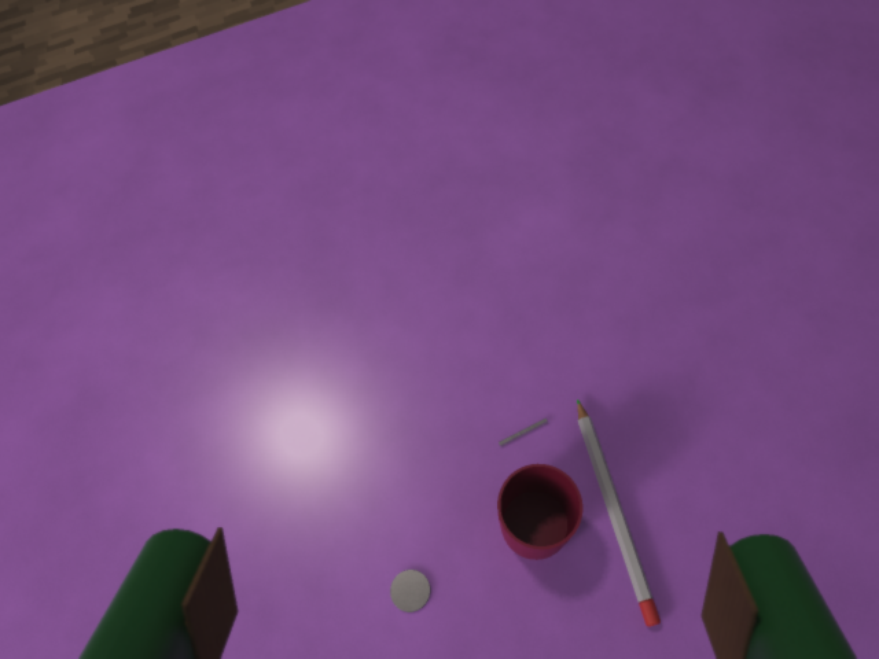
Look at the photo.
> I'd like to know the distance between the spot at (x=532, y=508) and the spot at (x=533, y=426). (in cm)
4.6
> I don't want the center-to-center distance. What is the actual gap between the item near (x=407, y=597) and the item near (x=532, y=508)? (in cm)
4.5
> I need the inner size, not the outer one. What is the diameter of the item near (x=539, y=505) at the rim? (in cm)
3.8
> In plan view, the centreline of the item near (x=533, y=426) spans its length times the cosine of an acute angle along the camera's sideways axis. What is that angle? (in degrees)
26
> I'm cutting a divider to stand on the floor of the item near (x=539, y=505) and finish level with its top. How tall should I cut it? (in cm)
4.5
